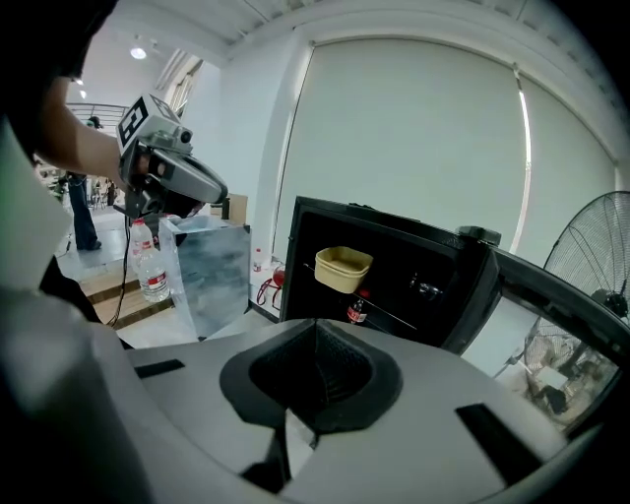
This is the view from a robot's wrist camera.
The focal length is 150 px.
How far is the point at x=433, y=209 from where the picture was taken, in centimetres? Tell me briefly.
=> The depth of the point at x=433, y=209 is 77.6 centimetres.
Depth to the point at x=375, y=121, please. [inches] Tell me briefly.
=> Looking through the camera, the point at x=375, y=121 is about 31.2 inches away.
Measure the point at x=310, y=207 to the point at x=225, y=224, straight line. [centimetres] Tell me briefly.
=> The straight-line distance between the point at x=310, y=207 and the point at x=225, y=224 is 91.4 centimetres.
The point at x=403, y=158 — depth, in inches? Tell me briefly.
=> From where the picture was taken, the point at x=403, y=158 is about 31.0 inches away.
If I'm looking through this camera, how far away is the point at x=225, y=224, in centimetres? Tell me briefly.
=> From where the picture was taken, the point at x=225, y=224 is about 97.9 centimetres away.
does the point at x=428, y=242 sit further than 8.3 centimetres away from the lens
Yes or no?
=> Yes.
